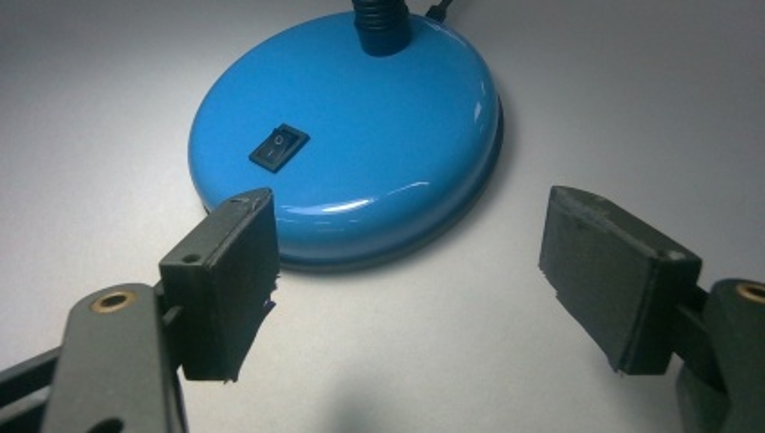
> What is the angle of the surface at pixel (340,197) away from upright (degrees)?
approx. 83°
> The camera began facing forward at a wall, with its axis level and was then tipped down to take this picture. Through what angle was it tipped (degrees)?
approx. 57°
